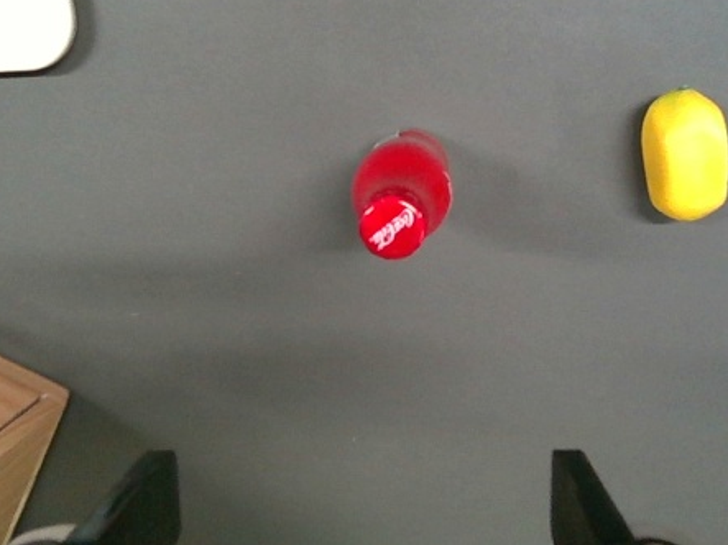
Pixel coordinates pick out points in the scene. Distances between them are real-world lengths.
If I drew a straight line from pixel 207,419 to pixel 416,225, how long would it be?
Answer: ~31.6cm.
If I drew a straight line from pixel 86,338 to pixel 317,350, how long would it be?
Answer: ~17.6cm.
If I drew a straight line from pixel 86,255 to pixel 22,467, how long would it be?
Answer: ~16.0cm.
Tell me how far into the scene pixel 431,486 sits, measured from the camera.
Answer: ~50.1cm.
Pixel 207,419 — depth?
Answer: ~50.1cm.
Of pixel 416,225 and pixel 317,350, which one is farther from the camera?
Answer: Pixel 317,350.
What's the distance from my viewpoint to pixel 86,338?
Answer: ~49.0cm.
